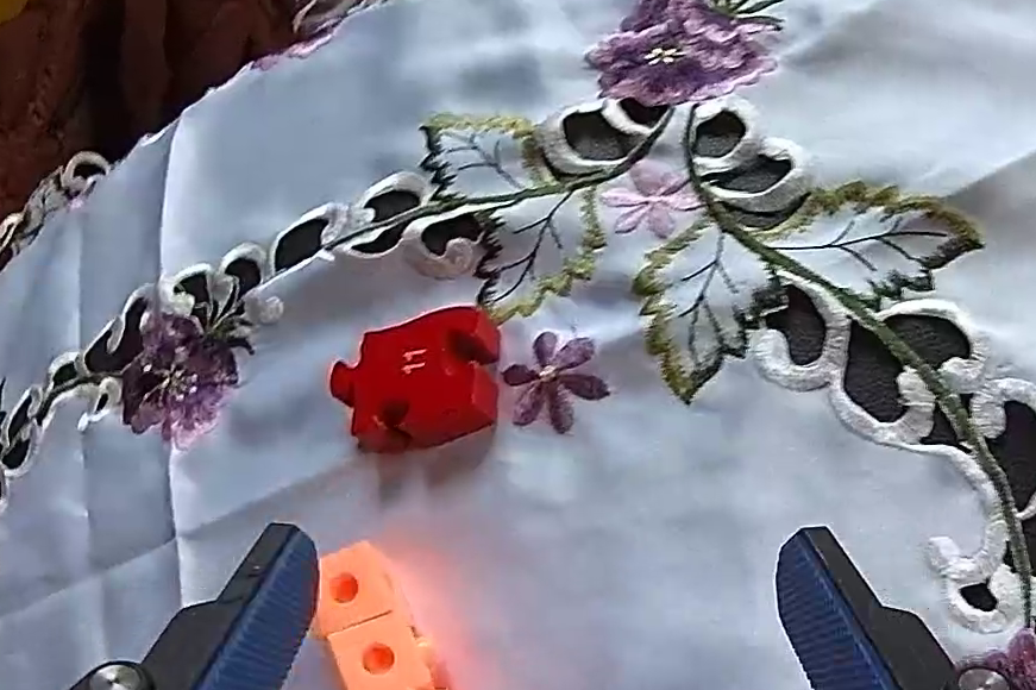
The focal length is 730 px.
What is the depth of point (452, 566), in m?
0.178
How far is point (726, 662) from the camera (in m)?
0.146
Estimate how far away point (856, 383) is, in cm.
16.4
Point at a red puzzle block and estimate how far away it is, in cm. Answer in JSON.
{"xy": [419, 387], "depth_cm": 18.8}
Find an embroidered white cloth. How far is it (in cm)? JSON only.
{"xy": [848, 188], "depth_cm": 18.7}
